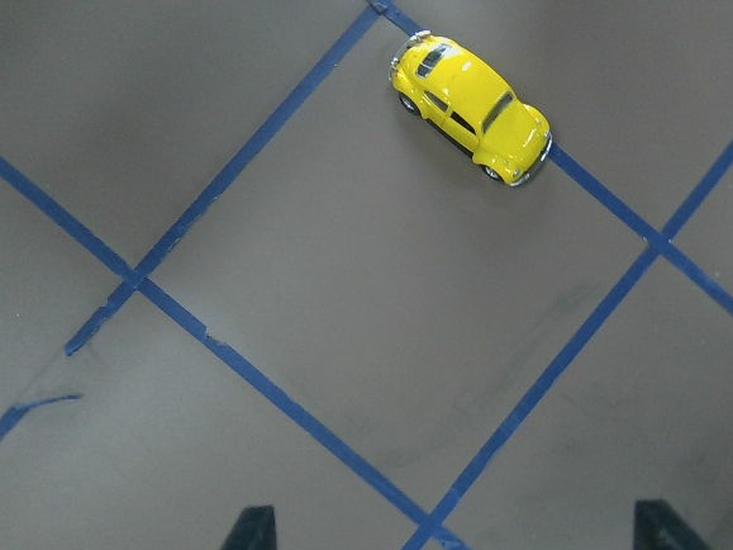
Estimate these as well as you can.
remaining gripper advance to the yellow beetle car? approximately 21.0 cm
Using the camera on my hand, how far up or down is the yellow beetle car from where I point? up by 16.6 cm
